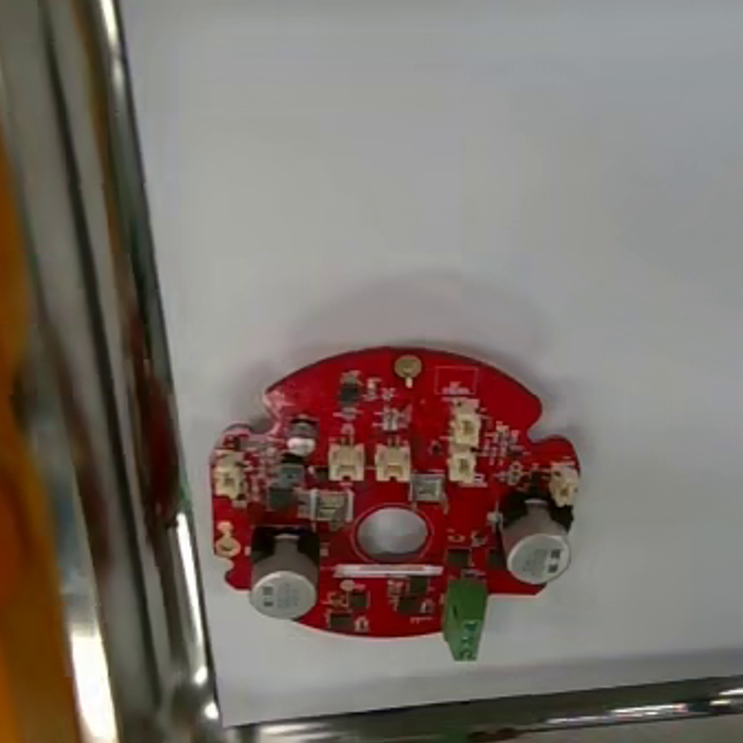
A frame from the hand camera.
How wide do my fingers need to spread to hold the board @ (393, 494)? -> ~8.8 cm
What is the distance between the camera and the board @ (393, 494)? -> ~21.6 cm
